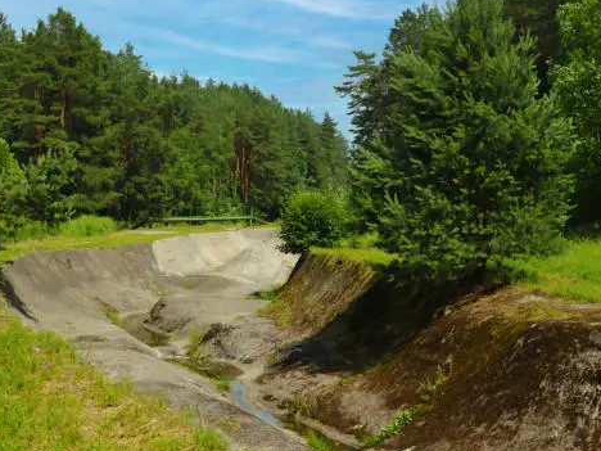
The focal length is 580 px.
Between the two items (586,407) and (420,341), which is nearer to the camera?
(586,407)

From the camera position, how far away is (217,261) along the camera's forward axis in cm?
5297

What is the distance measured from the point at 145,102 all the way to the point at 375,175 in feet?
213

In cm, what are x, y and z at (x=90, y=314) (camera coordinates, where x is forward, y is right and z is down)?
(2935, -1078, 454)

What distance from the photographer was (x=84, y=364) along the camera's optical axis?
45.9 ft

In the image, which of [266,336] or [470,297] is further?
[266,336]

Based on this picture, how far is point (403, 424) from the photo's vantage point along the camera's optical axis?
13976 millimetres

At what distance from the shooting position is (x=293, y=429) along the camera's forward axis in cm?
1596

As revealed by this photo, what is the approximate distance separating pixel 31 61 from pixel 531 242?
6582cm

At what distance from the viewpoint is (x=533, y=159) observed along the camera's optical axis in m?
16.2

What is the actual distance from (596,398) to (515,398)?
65.8 inches

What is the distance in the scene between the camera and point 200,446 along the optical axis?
30.0ft

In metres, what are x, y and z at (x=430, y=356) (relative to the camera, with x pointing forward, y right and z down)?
(15.58, 3.48, 3.50)

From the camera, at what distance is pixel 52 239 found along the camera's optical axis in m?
46.5

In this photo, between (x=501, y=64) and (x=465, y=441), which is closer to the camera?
(x=465, y=441)

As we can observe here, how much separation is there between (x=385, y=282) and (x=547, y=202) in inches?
311

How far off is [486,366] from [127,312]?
82.7 feet

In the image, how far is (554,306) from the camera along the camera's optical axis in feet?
45.0

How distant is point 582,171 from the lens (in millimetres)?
26815

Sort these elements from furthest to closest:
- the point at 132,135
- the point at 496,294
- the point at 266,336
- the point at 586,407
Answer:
1. the point at 132,135
2. the point at 266,336
3. the point at 496,294
4. the point at 586,407

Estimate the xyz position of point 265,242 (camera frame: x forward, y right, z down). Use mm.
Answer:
(55340, -3407, 1595)

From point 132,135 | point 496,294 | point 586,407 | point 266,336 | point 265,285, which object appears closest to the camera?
point 586,407

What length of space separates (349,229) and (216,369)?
774 centimetres
